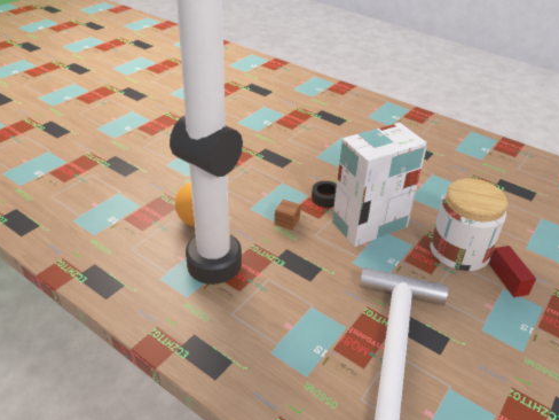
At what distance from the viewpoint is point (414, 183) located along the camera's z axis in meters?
0.740

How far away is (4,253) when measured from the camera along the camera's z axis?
0.740 metres

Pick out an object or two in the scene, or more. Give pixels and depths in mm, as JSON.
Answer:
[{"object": "jar", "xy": [469, 224], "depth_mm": 674}, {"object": "box", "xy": [377, 183], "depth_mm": 700}, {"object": "hammer", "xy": [394, 355], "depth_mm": 592}]

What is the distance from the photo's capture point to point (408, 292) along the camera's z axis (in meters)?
0.667

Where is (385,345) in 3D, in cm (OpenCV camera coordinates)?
(12.4, 15.8, 61.3)

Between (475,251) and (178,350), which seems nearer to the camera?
(178,350)

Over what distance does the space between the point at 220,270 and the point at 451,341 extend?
0.987 ft

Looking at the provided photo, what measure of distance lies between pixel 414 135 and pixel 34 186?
0.598 metres

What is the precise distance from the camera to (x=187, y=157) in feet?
1.928

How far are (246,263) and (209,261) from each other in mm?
67

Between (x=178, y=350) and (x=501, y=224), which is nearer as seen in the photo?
(x=178, y=350)

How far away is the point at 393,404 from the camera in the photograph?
0.546 meters

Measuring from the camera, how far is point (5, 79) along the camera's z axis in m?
1.132

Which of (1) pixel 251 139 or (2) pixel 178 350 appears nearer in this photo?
(2) pixel 178 350

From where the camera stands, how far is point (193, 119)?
1.831 ft

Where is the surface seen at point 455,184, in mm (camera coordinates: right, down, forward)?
(240, -35, 709)

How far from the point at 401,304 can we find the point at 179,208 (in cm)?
33.5

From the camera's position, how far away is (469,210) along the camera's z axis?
66.7 centimetres
